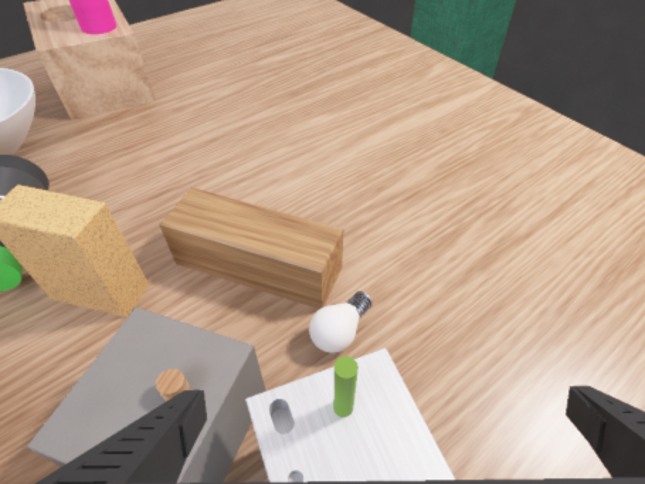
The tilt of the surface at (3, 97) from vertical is 35 deg.
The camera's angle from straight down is 43 deg.
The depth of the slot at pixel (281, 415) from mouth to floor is 0.011 m.
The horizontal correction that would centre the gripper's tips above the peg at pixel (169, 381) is 0.094 m.
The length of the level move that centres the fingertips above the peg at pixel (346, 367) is 0.030 m.
